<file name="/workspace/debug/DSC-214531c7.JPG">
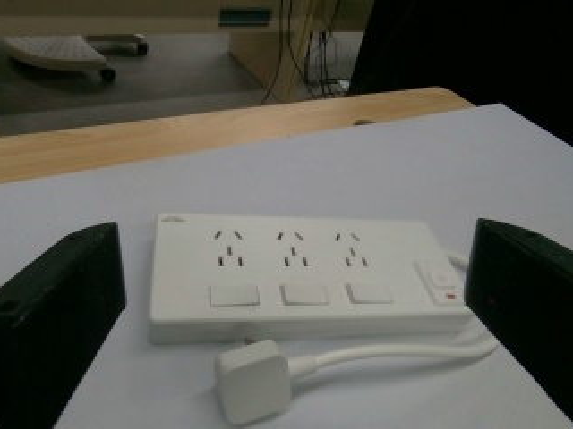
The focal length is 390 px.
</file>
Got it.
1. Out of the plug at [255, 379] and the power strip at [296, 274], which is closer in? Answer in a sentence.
The plug sits closer.
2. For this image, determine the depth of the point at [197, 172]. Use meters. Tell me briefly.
About 0.346 metres from the camera.
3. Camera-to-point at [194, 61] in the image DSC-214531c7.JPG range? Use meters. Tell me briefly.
Maybe 1.986 metres.
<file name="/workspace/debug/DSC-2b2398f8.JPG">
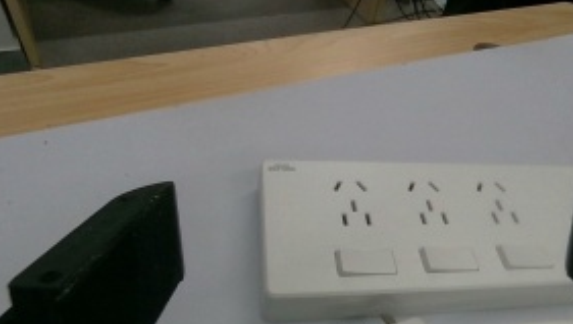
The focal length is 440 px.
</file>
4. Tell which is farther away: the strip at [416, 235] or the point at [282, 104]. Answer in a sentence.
It's the point at [282, 104].
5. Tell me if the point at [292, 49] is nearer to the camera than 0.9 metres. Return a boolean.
True
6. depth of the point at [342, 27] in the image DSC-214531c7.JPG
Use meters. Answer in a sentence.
The camera is 1.680 metres from the point at [342, 27] in the image DSC-214531c7.JPG.
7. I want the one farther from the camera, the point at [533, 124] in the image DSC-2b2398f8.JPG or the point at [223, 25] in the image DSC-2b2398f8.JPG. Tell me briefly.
The point at [223, 25] in the image DSC-2b2398f8.JPG, by depth.
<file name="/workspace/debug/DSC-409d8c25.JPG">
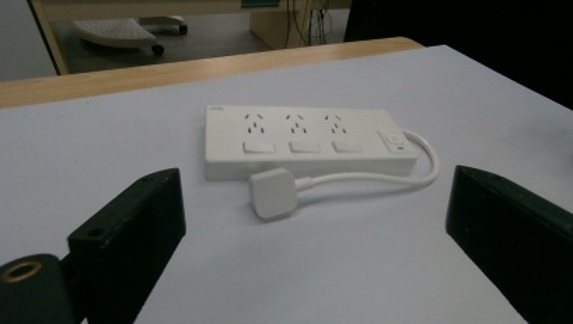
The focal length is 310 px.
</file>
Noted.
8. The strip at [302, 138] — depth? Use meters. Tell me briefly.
Roughly 0.305 metres from the viewpoint.
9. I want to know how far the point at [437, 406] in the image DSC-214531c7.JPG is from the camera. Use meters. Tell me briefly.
Around 0.239 metres.
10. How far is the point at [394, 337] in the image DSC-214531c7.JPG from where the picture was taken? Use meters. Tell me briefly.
About 0.267 metres.
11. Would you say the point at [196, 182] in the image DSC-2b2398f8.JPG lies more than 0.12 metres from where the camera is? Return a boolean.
True
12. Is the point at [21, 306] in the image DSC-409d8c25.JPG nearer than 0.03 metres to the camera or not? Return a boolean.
False
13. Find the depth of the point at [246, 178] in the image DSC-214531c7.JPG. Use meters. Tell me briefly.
About 0.356 metres.
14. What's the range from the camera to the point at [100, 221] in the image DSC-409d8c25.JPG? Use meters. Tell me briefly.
0.066 metres from the camera.
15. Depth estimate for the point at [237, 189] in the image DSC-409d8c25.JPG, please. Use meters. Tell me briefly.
Roughly 0.275 metres from the viewpoint.
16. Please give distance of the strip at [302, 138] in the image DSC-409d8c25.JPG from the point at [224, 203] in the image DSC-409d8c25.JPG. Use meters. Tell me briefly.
Around 0.101 metres, point to point.
